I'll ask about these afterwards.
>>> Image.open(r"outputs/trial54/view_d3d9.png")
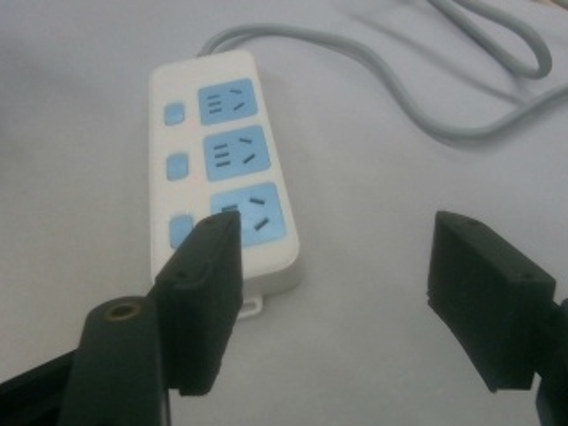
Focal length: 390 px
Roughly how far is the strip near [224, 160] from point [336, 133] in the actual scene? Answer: 8.2 cm.
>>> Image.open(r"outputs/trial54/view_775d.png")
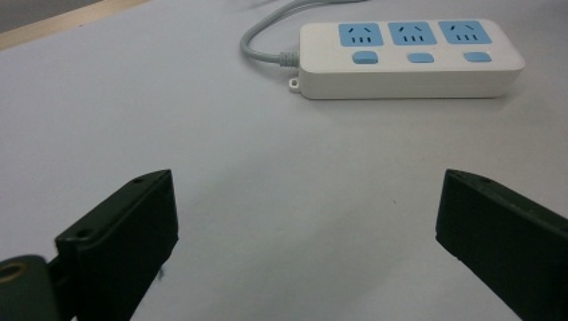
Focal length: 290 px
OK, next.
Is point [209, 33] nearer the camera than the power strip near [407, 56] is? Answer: Nope.
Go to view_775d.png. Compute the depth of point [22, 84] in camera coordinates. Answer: 26.9 cm.
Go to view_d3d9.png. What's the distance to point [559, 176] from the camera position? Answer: 21.8 cm.
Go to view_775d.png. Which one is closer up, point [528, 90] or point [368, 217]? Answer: Point [368, 217].
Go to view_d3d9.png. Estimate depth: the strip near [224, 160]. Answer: 21.1 cm.
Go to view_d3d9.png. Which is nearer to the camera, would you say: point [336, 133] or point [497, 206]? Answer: Point [497, 206].
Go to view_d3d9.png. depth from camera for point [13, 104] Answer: 30.2 cm.
